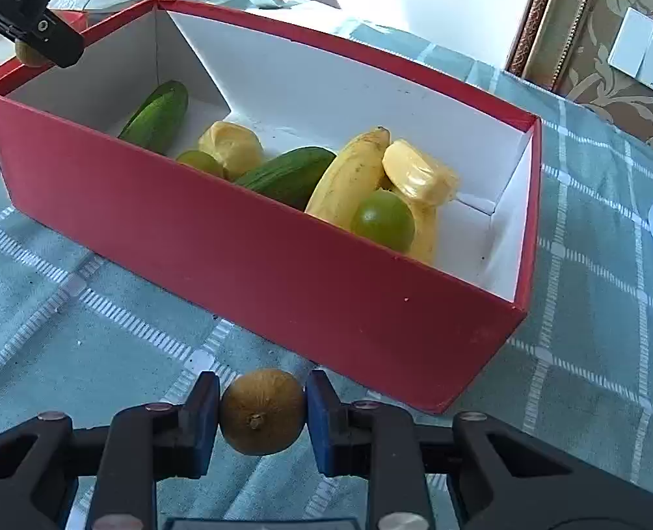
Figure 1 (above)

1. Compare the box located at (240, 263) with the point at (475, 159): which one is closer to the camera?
The box located at (240, 263).
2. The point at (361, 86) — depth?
33.0 cm.
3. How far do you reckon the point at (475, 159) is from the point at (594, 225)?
14.5 cm.
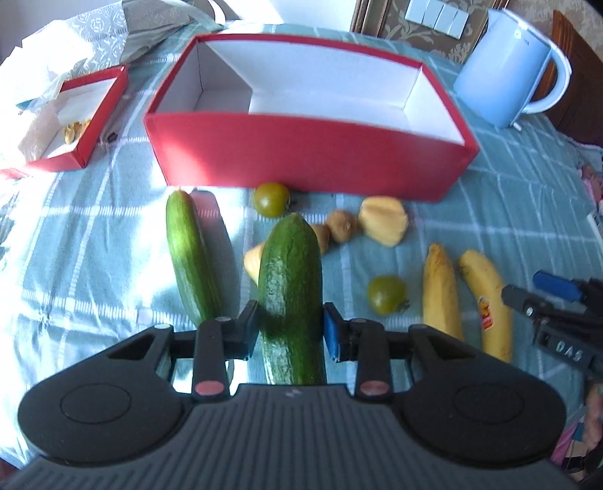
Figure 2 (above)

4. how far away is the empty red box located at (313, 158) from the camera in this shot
23.9 cm.
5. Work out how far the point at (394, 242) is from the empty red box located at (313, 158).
11.1 cm.
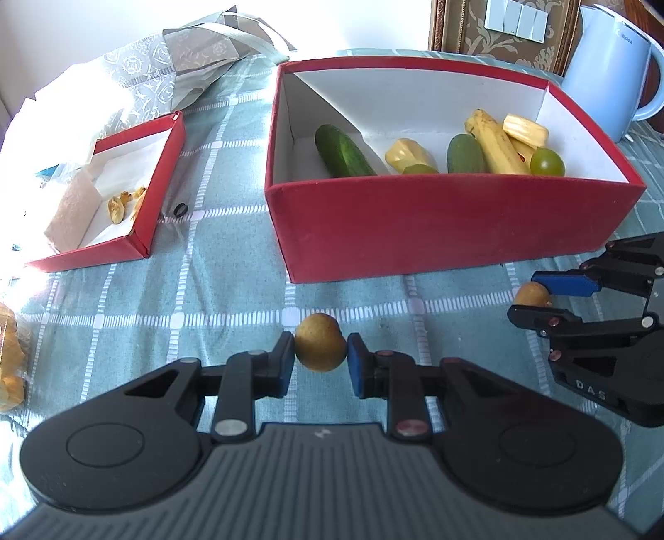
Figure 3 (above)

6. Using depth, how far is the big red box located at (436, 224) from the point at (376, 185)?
5.2 cm.
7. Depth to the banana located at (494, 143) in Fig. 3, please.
24.0 cm.
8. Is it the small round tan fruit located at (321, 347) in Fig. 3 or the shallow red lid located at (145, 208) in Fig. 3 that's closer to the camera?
The small round tan fruit.
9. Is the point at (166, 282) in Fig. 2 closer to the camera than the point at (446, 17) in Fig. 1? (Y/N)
Y.
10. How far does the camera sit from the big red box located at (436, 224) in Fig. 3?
17.6 cm.
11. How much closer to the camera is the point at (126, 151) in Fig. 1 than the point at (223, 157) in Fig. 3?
11.4 cm.
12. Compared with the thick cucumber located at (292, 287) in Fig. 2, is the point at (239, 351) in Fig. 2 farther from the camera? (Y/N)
N.
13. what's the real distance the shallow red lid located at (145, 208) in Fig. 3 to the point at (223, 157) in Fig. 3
10.8 cm.
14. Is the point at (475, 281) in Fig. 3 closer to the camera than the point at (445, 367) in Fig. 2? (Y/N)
N.
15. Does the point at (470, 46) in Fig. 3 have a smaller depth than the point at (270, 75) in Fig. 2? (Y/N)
N.
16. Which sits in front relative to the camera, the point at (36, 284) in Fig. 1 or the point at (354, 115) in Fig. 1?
The point at (36, 284) in Fig. 1.
